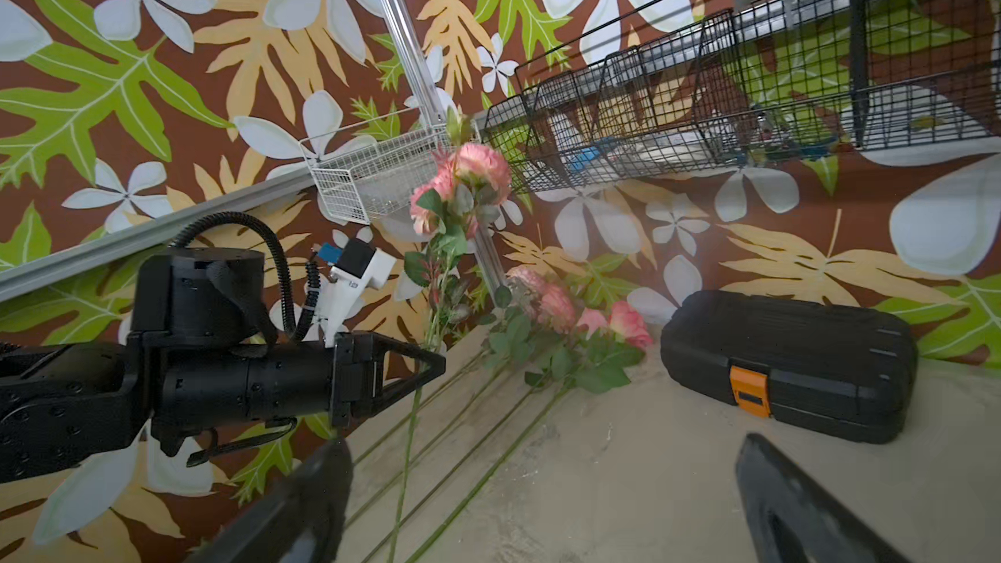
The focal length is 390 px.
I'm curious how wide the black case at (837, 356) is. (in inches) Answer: ~5.5 in
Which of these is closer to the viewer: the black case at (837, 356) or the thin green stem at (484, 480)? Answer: the black case
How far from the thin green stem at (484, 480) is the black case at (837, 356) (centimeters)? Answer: ~42.5 cm
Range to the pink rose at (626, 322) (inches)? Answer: ~24.0 in
